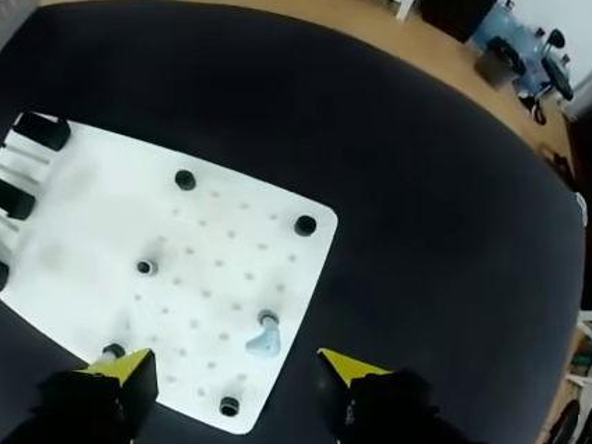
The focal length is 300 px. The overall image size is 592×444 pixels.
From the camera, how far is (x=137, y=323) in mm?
157

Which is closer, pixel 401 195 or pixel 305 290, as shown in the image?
pixel 305 290

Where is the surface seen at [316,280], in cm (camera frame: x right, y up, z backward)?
(1.3, -3.6, -18.2)

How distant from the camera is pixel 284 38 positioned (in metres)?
0.234

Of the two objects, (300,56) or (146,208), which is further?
(300,56)

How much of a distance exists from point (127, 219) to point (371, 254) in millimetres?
165

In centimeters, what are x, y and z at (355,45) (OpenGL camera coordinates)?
(6.4, 17.1, -24.5)

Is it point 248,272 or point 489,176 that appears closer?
point 248,272

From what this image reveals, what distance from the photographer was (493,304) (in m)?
0.206

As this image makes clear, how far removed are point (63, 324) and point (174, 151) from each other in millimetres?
148

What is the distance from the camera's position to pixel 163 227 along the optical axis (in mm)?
174

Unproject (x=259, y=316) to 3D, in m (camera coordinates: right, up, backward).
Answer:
(-0.021, -0.057, -0.172)

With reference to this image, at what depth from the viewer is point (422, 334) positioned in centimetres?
19.0

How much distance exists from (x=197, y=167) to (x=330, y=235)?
0.323ft

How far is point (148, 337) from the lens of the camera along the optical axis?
0.513 feet

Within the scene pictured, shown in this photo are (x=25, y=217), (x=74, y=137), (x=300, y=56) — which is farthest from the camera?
(x=300, y=56)

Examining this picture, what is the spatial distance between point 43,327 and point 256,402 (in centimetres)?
16.2

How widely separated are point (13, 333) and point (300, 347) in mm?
224

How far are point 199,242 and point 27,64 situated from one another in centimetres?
31.2

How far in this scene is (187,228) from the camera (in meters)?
0.176

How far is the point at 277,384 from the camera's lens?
0.167m

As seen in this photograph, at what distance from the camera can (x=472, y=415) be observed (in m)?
0.181

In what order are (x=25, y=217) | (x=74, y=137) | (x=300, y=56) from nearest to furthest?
(x=25, y=217)
(x=74, y=137)
(x=300, y=56)
